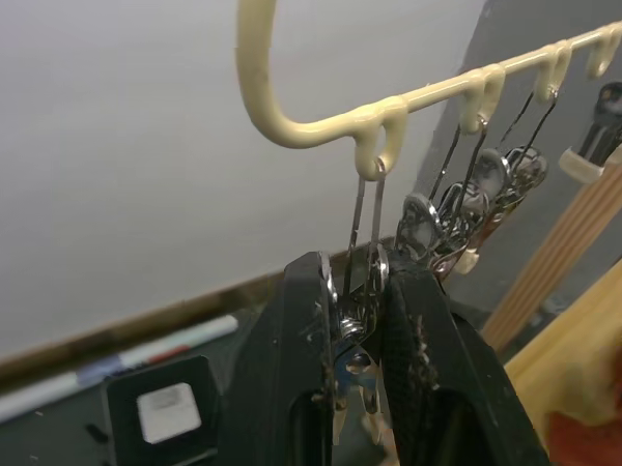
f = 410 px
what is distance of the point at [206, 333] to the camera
roughly 42.0 inches
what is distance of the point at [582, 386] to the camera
roughly 13.0 inches
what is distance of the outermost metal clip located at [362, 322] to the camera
roughly 3.5 inches
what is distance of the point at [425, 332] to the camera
roughly 2.7 inches
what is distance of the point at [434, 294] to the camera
roughly 3.0 inches
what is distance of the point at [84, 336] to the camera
roughly 36.0 inches
